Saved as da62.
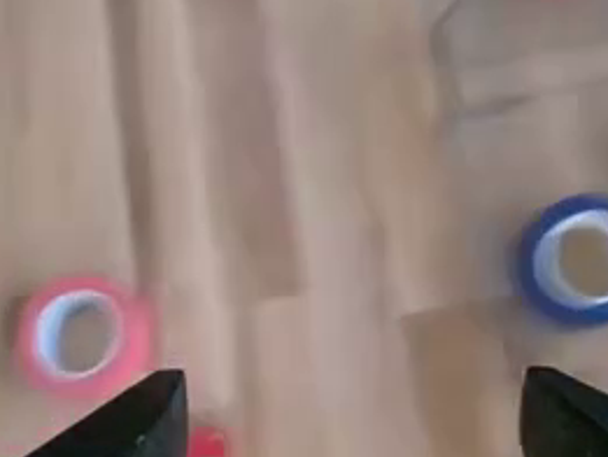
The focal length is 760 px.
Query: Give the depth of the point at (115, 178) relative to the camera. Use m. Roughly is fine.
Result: 0.41 m
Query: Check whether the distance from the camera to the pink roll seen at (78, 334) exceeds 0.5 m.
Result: no
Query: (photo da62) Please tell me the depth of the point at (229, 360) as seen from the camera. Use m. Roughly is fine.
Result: 0.38 m
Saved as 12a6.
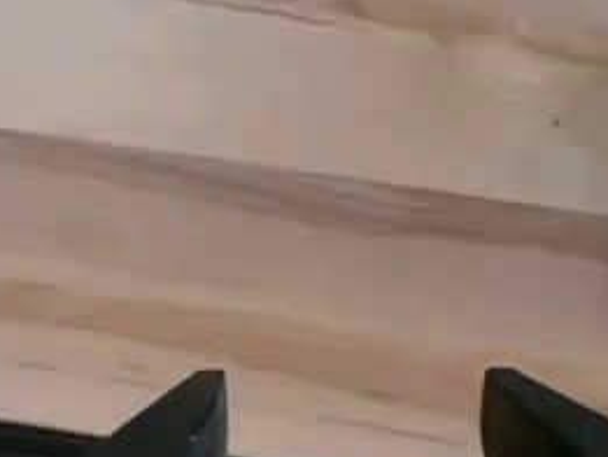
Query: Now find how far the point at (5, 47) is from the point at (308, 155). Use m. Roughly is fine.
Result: 0.08 m
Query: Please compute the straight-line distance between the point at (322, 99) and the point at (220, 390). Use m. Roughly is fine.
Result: 0.11 m
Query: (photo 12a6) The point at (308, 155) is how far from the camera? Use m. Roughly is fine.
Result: 0.20 m
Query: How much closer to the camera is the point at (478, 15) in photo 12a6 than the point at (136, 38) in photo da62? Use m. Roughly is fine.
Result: 0.25 m
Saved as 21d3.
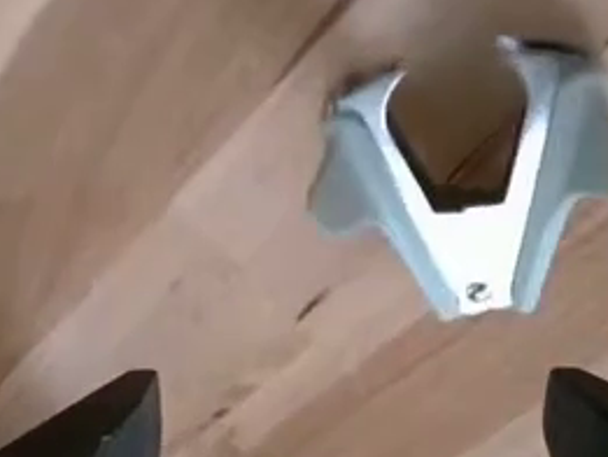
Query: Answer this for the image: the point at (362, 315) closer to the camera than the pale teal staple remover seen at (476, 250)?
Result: no
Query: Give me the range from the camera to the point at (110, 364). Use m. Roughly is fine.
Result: 0.19 m
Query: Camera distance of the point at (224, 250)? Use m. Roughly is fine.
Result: 0.17 m
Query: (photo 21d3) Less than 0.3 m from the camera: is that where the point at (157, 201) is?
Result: yes
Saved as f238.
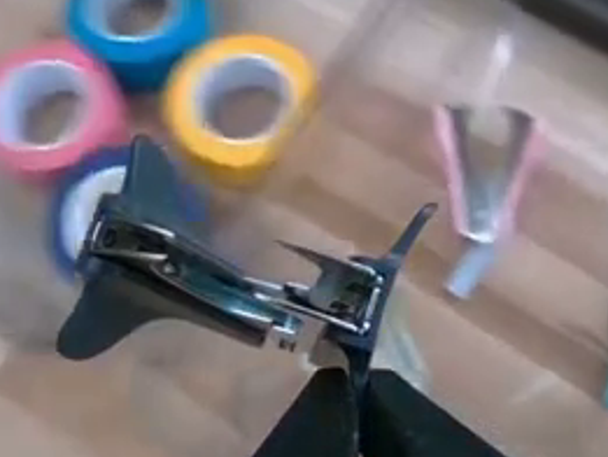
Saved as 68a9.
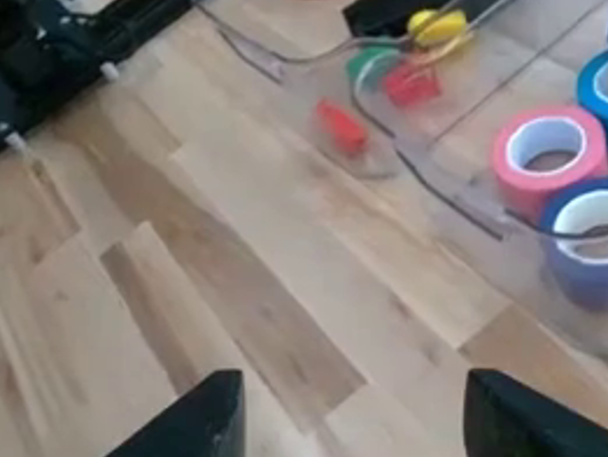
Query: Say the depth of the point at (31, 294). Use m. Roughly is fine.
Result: 0.56 m
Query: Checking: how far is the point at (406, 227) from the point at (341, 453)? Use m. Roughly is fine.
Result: 0.15 m
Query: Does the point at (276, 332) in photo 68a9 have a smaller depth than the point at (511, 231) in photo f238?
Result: no
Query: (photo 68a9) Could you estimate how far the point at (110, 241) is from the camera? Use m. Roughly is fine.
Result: 0.56 m
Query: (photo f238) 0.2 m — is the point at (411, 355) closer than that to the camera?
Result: no
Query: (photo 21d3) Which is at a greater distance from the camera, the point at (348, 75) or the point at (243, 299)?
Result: the point at (243, 299)
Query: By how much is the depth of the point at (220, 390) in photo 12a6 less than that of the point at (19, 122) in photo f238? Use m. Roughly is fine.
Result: 0.23 m
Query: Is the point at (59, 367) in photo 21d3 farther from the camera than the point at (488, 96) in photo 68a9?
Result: no
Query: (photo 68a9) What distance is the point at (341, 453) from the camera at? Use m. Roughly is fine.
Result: 0.37 m
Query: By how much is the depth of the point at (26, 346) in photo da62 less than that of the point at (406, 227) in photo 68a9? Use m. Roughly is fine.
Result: 0.09 m
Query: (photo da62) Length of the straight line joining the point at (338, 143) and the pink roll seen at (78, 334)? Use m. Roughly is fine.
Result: 0.17 m
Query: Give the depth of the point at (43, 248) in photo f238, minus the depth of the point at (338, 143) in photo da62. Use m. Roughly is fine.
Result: -0.07 m
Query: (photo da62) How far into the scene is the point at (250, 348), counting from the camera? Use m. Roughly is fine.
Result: 0.38 m
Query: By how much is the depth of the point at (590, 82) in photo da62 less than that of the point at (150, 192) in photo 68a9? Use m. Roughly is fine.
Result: 0.18 m
